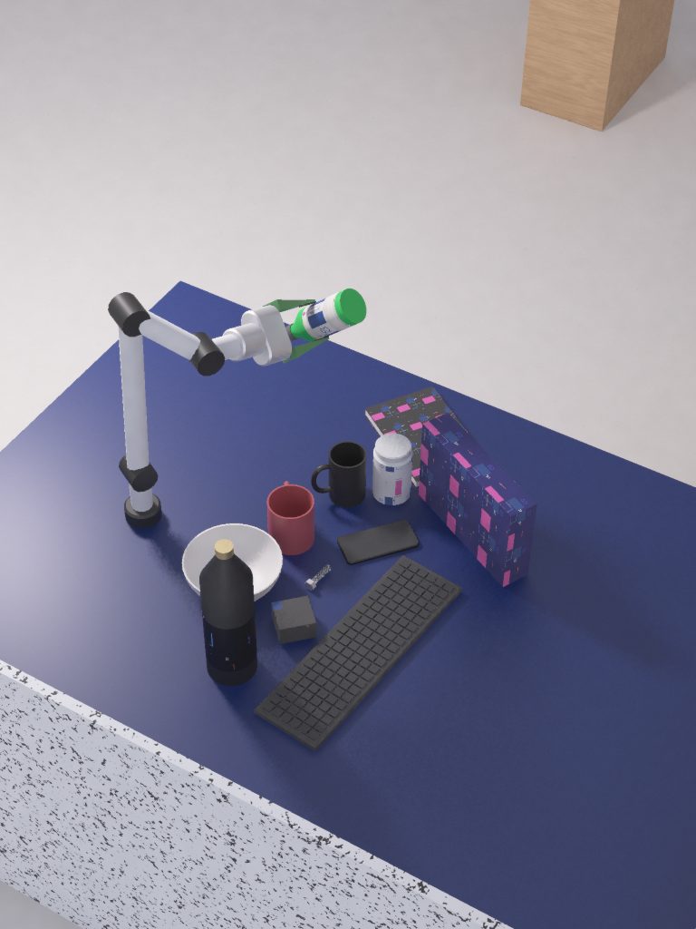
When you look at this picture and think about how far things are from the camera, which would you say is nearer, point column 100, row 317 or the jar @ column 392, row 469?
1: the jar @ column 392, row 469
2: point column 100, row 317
1
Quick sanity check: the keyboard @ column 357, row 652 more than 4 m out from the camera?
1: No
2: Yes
1
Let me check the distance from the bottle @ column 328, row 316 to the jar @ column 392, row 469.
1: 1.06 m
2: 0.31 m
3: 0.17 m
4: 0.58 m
2
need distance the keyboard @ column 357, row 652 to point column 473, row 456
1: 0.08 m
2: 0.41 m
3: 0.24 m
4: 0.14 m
2
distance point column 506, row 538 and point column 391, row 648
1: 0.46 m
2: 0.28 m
2
